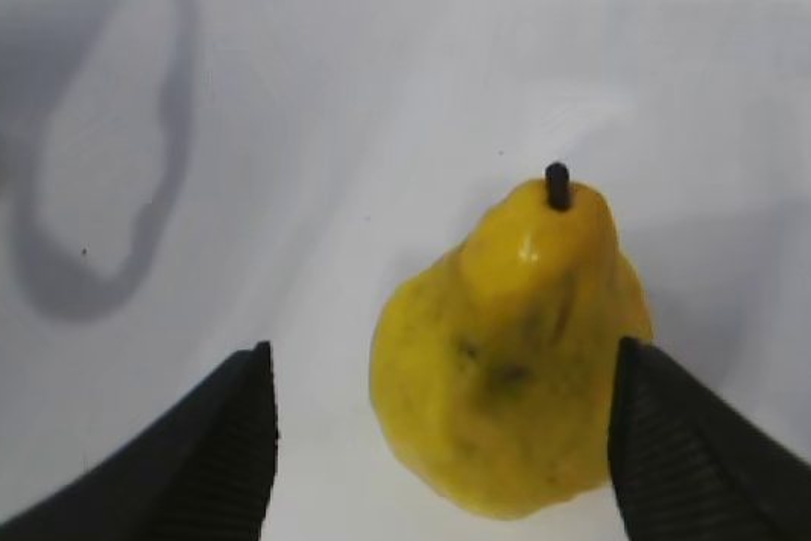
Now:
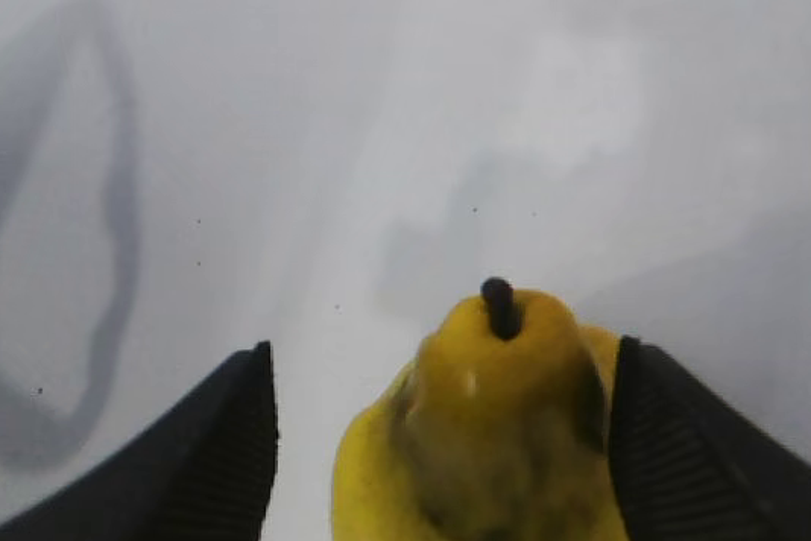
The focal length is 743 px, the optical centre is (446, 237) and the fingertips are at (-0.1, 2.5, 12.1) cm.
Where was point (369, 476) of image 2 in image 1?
[414, 323]
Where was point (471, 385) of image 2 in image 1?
[526, 241]
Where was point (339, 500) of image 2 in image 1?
[381, 348]
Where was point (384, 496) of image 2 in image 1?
[428, 336]
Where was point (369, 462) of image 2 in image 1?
[415, 313]
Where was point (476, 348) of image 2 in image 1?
[535, 214]
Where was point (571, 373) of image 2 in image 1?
[603, 244]
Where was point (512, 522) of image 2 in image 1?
[532, 362]
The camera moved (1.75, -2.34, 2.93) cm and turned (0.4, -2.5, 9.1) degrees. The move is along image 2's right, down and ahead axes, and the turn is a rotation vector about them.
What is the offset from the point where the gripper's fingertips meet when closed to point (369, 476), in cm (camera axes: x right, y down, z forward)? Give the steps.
Match in image 1: (414, 323)
Lens distortion: small
Corrected for the turn = (414, 323) rotated by (-0.4, 2.5, -9.1) degrees = (461, 330)
Parallax in y = 330 − 476 = -146 px
Pixels from centre = 330 − 237 = 93 px
Depth = (focal length × move down − pixels from centre × move ahead) / parallax = (743 × (-2.34) − 93 × 2.93) / (-146) = (-1738.62 − 272.49) / (-146) = -2011.11 / (-146) = 13.8 cm
Right of the camera = (x − centre x) × depth / focal length = (369 − 446) × 13.8 / 743 = -1.4 cm
Down from the camera = (y − centre y) × depth / focal length = (476 − 237) × 13.8 / 743 = 4.4 cm
From the fingertips = (right, down, depth) − fingertips = (-1.4, 4.4, 13.8) − (-0.1, 2.5, 12.1) = (-1.3, 1.9, 1.7) cm
Is that point where the fingertips would close? no
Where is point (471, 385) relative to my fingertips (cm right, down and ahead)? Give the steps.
Match in image 1: (526, 241)
Lens distortion: small
Corrected for the turn = (526, 241) rotated by (-0.4, 2.5, -9.1) degrees = (559, 231)
Parallax in y = 231 − 385 = -154 px
Pixels from centre = 231 − 237 = -6 px
Depth = (focal length × move down − pixels from centre × move ahead) / parallax = (743 × (-2.34) − (-6) × 2.93) / (-154) = (-1738.62 − (-17.58)) / (-154) = -1721.04 / (-154) = 11.2 cm
Right of the camera = (x − centre x) × depth / focal length = (471 − 446) × 11.2 / 743 = 0.4 cm
Down from the camera = (y − centre y) × depth / focal length = (385 − 237) × 11.2 / 743 = 2.2 cm
From the fingertips = (right, down, depth) − fingertips = (0.4, 2.2, 11.2) − (-0.1, 2.5, 12.1) = (0.5, -0.3, -0.9) cm
Is that point where the fingertips would close? yes
